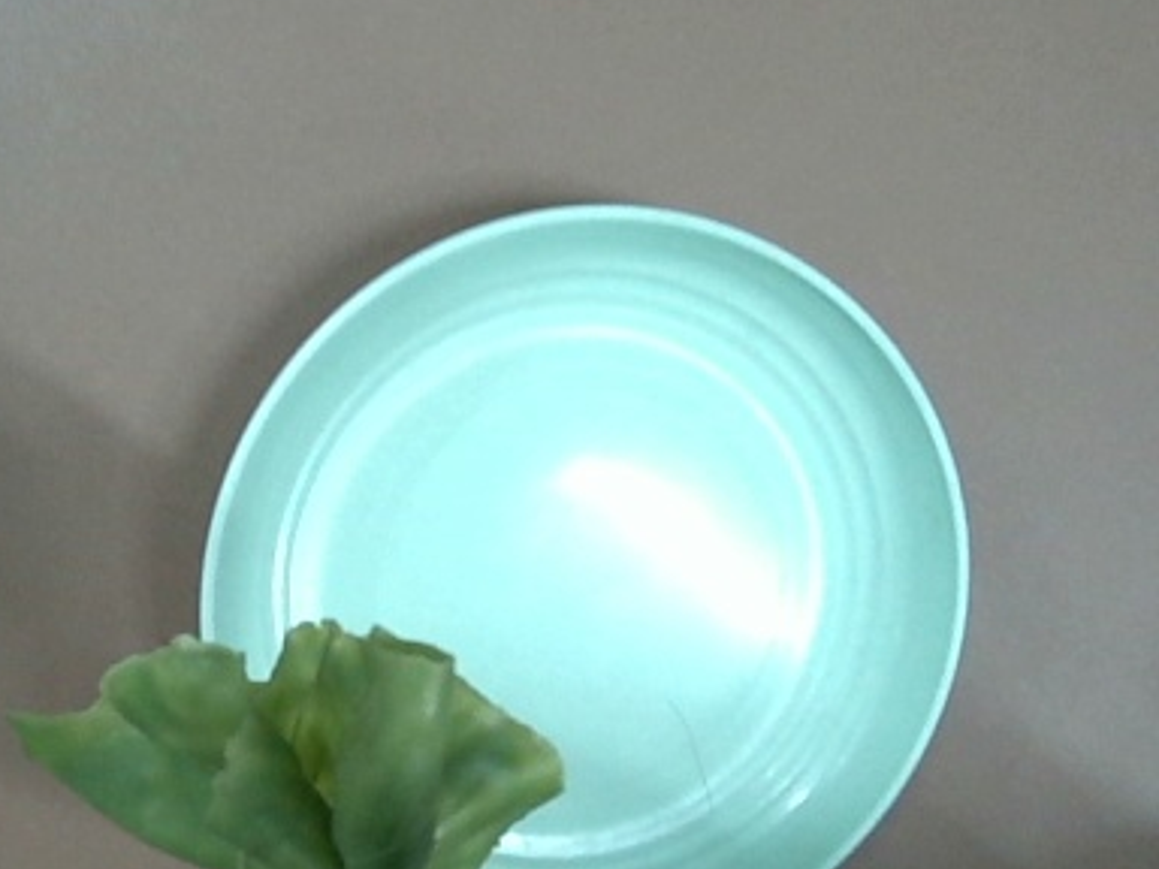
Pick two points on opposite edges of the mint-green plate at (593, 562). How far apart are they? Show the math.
Actual size ~ 19.4 cm
Edges: (373, 281), (856, 849)
Apparent size = sqrt((856 - 373)**2 + (849 - 281)**2) = 746 px
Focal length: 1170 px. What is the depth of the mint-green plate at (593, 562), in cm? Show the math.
Distance from the camera = focal length * actual size / apparent size = 1170 * 19.4 / 746 = 30.4 cm
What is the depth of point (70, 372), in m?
0.288
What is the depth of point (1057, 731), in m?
0.346
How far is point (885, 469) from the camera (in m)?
0.304
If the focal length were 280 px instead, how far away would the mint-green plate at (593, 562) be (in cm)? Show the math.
Distance from the camera = focal length * actual size / apparent size = 280 * 19.4 / 746 = 7.3 cm
